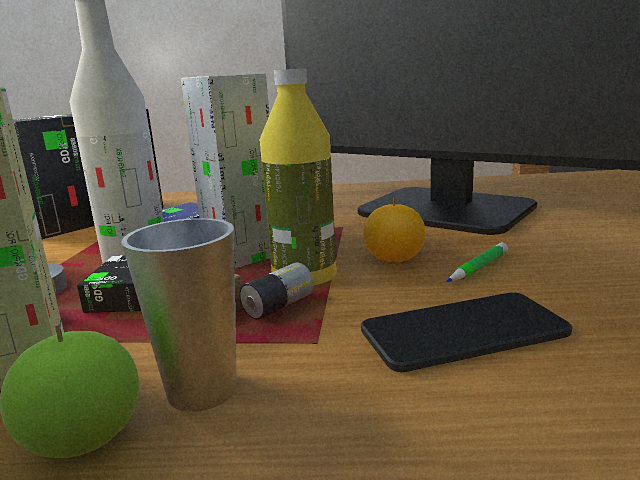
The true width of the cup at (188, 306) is 0.054 m.
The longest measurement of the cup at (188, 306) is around 0.123 m.
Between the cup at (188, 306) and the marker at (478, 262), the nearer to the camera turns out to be the cup.
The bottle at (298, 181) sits 0.467 m from the camera.
